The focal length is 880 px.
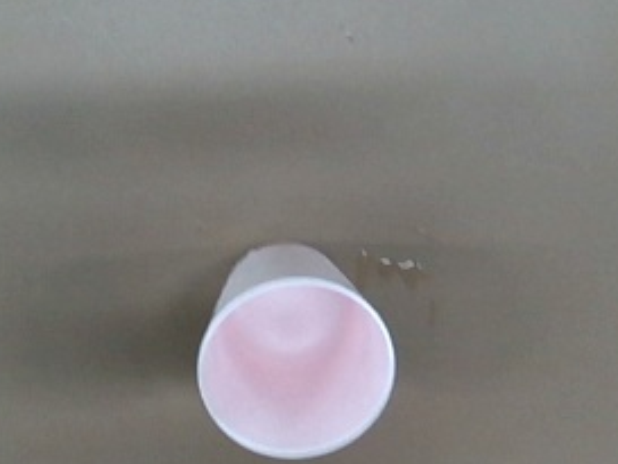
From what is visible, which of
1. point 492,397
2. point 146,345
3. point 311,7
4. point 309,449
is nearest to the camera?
point 309,449

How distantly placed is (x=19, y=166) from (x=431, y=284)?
19.6 centimetres

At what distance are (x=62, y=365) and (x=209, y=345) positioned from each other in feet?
0.36

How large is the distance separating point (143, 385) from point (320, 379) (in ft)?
0.30

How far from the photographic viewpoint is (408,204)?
0.41 meters

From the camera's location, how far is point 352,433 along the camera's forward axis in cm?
34.6

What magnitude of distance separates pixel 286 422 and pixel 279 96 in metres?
0.14

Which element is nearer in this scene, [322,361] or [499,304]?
[322,361]

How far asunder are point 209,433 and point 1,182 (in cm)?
15.6

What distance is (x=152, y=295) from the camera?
0.41 metres

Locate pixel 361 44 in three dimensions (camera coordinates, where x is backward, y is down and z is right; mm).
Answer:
(-386, -79, 22)

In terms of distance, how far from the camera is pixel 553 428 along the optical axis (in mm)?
448

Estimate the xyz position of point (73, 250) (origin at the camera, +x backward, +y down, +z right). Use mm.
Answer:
(-396, 8, -107)

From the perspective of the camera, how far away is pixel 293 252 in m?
0.39

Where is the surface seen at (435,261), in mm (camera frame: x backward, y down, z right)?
(-416, 14, 59)

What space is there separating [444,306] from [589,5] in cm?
14.6

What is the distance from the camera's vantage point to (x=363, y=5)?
38.1cm

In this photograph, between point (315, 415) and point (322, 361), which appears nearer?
point (315, 415)

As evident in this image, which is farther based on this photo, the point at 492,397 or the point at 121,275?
the point at 492,397

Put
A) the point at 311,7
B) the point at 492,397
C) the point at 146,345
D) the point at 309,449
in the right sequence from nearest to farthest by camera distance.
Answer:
the point at 309,449 → the point at 311,7 → the point at 146,345 → the point at 492,397

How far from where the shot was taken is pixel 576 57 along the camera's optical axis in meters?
0.40

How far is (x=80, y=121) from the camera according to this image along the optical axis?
0.38 metres

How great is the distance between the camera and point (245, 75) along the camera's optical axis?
384 mm
